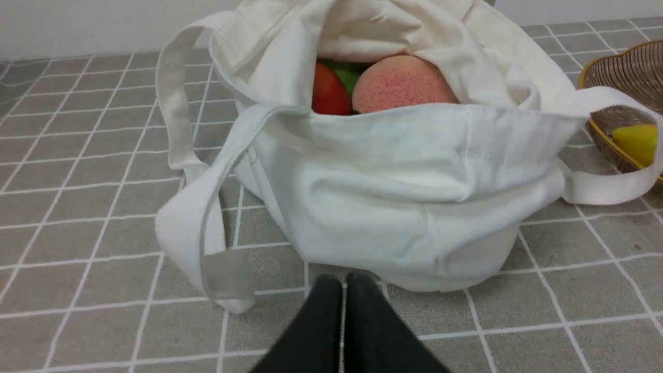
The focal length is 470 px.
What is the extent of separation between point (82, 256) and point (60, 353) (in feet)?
0.239

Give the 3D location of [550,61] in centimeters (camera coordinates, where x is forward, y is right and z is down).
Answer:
(28.4, 13.1, -7.9)

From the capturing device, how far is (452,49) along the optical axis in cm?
30.0

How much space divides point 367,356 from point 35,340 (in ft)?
0.871

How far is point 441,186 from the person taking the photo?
0.723ft

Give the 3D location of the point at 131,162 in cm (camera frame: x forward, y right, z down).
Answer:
(39.1, -16.8, -2.5)

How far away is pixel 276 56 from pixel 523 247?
200mm

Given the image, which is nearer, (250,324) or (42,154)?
(250,324)

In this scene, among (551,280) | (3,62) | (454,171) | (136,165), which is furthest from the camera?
(3,62)

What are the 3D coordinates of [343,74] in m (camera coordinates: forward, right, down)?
(0.345, 0.007, -0.087)

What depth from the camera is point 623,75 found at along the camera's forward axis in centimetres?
43.1

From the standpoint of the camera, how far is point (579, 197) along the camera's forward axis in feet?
1.069

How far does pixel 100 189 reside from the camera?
1.203 feet

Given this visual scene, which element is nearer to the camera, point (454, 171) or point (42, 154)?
point (454, 171)

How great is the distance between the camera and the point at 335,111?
0.319 m

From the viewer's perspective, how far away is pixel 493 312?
0.895 feet

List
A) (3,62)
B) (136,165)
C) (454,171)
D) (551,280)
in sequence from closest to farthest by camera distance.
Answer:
(454,171)
(551,280)
(136,165)
(3,62)

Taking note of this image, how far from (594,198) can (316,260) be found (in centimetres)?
20.5

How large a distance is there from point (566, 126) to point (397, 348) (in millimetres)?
193

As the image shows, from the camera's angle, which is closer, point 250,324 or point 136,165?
point 250,324

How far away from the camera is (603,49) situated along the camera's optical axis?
1.721ft

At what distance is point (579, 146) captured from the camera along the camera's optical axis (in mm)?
384

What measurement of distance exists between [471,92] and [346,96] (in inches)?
3.34
